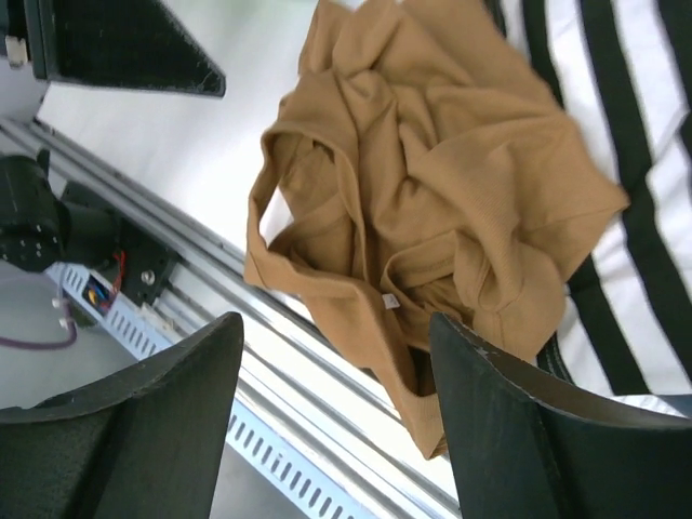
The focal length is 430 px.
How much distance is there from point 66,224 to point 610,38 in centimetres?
45.6

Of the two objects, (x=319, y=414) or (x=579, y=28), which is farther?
(x=319, y=414)

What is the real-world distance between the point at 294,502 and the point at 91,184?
42.0 centimetres

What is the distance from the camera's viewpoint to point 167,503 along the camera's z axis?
0.085m

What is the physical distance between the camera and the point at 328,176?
1.172 ft

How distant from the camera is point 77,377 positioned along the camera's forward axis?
0.475m

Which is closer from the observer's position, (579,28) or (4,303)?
(579,28)

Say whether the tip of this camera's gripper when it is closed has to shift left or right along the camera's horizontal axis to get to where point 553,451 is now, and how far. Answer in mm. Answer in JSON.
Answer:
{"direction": "right", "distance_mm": 35}

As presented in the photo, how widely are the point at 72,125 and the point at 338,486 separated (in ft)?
1.724

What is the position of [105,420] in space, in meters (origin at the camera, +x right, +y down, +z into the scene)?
(-0.036, 0.023, 0.063)

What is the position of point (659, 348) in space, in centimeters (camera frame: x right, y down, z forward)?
(17.4, 4.7, 23.3)

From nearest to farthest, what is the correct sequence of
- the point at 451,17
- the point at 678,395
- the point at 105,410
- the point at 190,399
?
the point at 105,410 < the point at 190,399 < the point at 678,395 < the point at 451,17

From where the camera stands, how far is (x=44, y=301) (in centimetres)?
51.5

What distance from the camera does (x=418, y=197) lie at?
1.038 ft

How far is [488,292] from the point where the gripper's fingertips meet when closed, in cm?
14.0

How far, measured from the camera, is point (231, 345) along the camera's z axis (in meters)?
0.132

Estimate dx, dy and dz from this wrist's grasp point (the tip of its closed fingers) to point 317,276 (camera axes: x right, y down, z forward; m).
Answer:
(-0.017, -0.011, 0.157)

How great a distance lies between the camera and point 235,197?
41.4 cm

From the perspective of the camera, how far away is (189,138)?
446 millimetres

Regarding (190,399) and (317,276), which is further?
(317,276)

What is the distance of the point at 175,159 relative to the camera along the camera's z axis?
45.1cm

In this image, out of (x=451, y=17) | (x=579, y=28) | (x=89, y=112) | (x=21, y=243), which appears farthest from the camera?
(x=89, y=112)

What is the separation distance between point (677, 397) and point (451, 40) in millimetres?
279

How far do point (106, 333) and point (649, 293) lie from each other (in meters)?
0.495

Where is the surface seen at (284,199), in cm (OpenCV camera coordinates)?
(-5.5, -5.8, 38.3)

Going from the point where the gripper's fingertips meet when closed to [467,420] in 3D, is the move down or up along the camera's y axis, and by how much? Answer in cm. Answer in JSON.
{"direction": "down", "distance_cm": 1.9}

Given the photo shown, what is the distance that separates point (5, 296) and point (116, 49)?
50.9 centimetres
